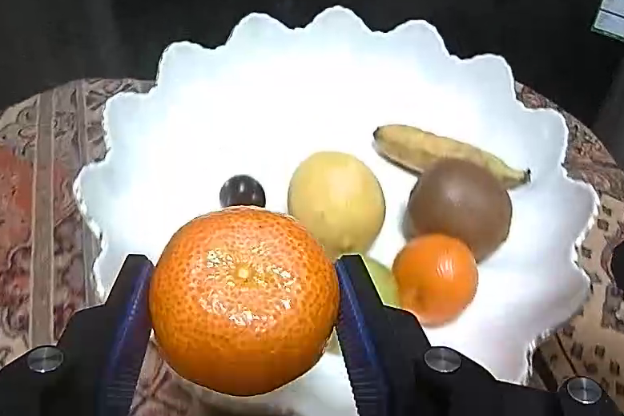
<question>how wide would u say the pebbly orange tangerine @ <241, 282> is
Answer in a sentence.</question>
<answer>A grasp on the pebbly orange tangerine @ <241, 282> requires a jaw opening of about 1.6 inches.</answer>
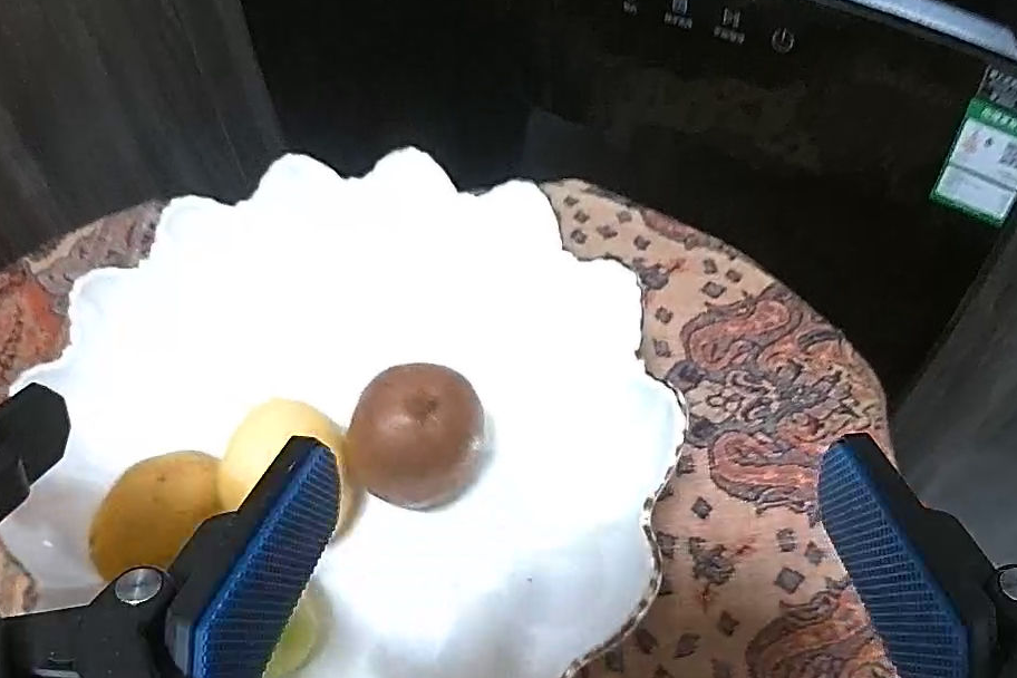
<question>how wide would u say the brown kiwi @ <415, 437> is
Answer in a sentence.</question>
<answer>A grasp on the brown kiwi @ <415, 437> requires a jaw opening of about 2.0 inches.</answer>
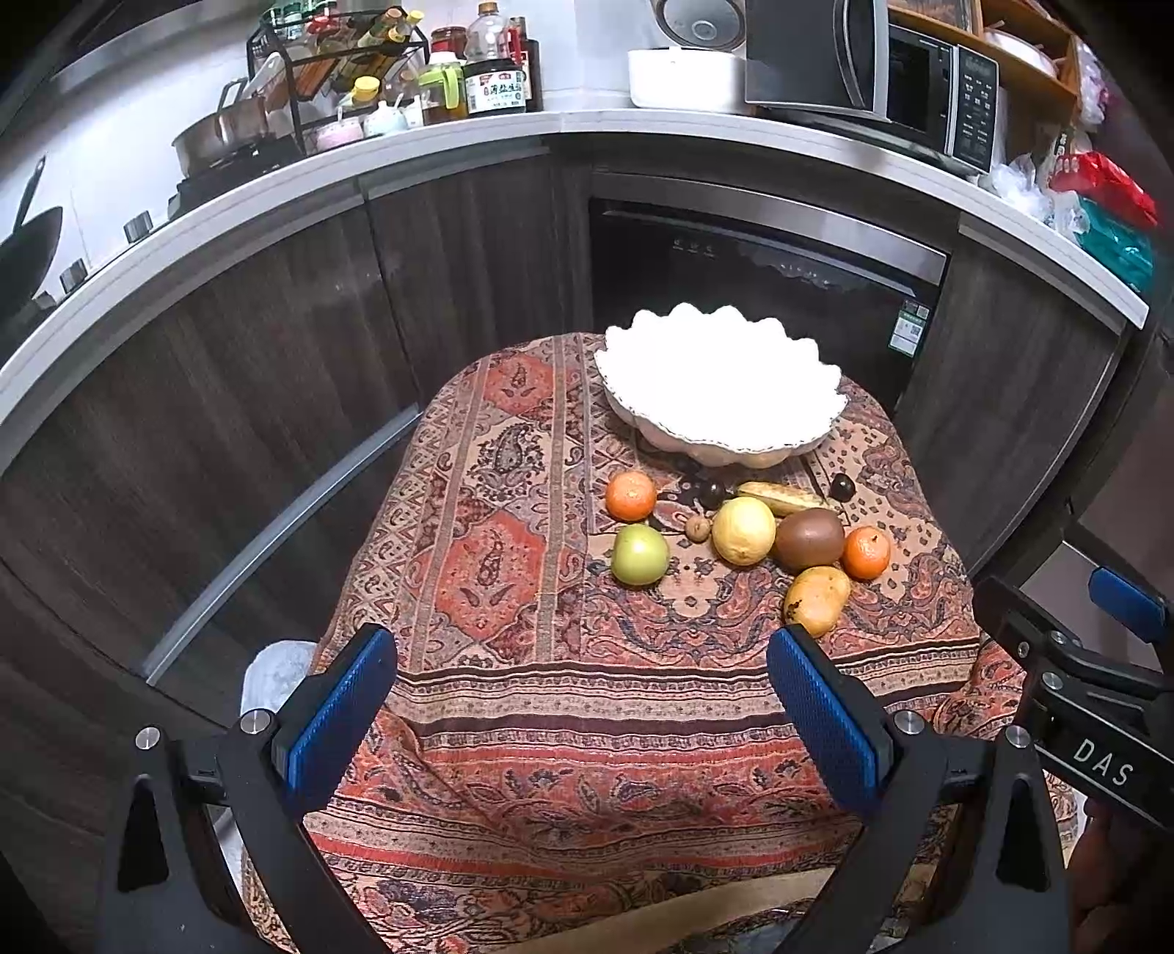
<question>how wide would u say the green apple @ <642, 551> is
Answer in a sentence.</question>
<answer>A grasp on the green apple @ <642, 551> requires a jaw opening of about 1.7 inches.</answer>
